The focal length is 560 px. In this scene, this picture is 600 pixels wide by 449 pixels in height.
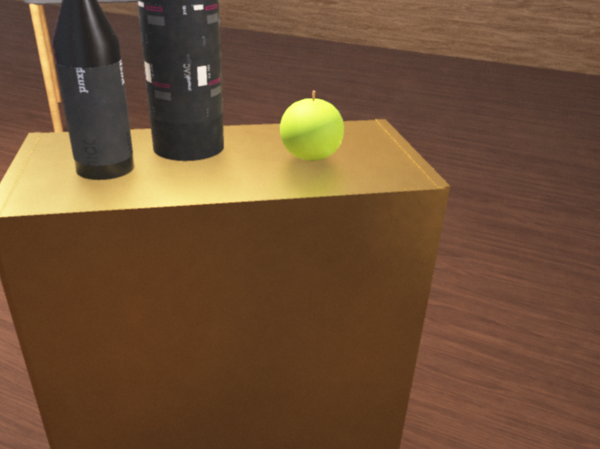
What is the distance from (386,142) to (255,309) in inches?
9.48

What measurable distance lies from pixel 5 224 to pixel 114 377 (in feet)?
0.655

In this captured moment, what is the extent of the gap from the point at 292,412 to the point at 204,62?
1.323 feet

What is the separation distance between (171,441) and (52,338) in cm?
19.7

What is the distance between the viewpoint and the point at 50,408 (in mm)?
579

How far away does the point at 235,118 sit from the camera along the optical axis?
2.167m

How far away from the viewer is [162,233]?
502 millimetres

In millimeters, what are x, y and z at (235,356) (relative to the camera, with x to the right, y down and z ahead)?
(-68, 140, 594)

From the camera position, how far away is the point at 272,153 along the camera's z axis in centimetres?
59.8

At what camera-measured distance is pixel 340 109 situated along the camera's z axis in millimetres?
2304

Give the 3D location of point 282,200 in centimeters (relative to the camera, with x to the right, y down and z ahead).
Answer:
(-1.6, -2.2, 51.0)

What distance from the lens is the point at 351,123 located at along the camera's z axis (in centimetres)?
68.8

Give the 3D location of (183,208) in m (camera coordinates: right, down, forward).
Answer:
(-0.103, -0.014, 0.494)

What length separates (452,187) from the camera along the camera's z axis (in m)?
1.704

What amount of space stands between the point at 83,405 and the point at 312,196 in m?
0.331

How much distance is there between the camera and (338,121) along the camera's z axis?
0.559 metres

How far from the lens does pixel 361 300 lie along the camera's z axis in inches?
23.23
